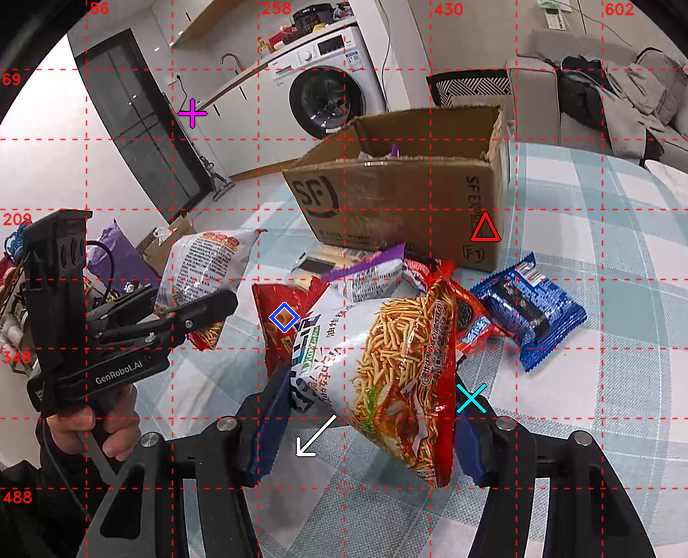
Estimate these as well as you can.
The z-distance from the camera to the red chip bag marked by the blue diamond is 0.189 m.
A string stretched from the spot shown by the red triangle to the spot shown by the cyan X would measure 0.142 m.
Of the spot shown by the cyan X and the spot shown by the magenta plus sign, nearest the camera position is the spot shown by the cyan X.
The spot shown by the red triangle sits 0.184 m from the camera.
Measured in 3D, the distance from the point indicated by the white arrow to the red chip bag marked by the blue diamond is 0.099 m.
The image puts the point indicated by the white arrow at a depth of 0.169 m.
